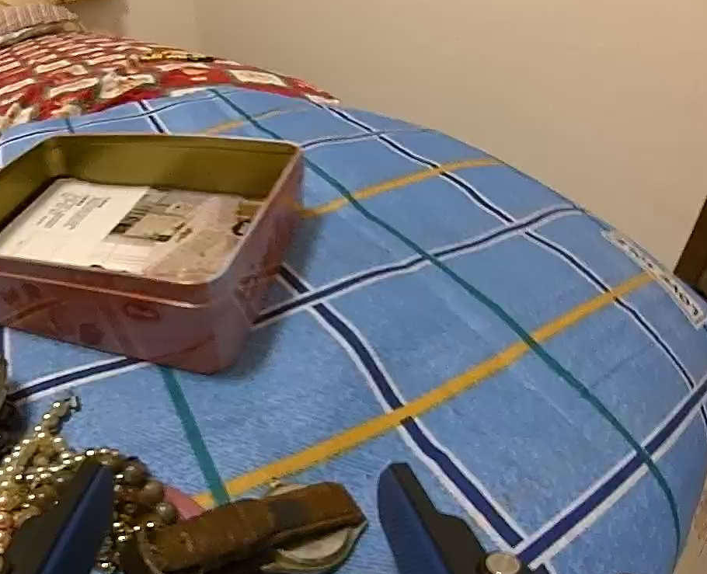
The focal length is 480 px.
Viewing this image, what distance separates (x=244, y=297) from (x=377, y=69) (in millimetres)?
1530

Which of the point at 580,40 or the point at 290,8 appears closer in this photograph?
the point at 580,40

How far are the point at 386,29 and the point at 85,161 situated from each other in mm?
1377

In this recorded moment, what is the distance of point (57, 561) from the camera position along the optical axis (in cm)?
6.1

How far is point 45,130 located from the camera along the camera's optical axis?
0.375 meters

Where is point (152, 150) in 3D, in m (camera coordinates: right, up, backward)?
(-0.133, 0.098, -0.299)

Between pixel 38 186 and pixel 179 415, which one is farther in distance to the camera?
pixel 38 186

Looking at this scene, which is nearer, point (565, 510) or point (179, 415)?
point (565, 510)

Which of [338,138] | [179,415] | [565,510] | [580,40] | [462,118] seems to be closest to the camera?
[565,510]

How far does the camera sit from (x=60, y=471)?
4.77 inches

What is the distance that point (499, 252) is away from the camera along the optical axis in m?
0.281

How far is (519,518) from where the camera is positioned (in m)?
0.147

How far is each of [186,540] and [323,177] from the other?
27.6 cm

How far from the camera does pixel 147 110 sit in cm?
43.3

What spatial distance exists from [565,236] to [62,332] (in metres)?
0.308

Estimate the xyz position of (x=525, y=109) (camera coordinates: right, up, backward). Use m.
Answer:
(0.494, 0.489, -1.197)

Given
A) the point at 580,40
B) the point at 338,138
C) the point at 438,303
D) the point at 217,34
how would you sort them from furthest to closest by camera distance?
1. the point at 217,34
2. the point at 580,40
3. the point at 338,138
4. the point at 438,303

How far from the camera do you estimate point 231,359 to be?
199 millimetres

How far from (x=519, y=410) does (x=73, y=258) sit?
25.6cm

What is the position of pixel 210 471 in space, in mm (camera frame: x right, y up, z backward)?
(-50, -67, -158)

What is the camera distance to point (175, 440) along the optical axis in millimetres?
166

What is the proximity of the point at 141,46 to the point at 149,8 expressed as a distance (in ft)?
4.800

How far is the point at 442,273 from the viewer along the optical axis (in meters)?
0.262
